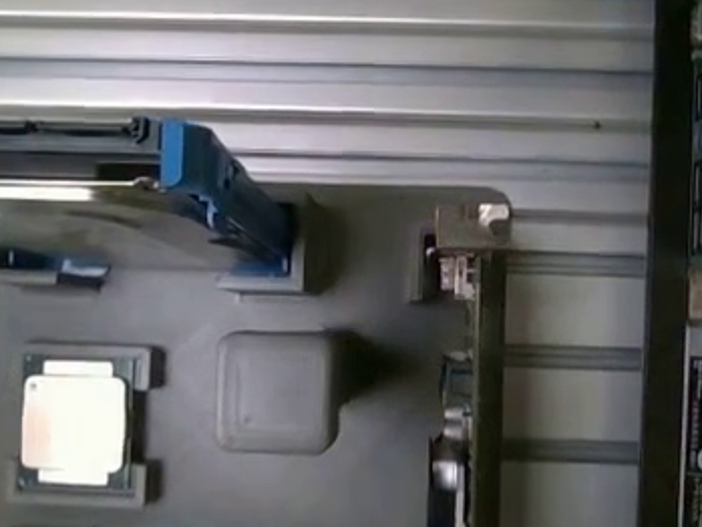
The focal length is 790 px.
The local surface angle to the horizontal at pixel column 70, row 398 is 1°.
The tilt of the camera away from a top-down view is 7°.
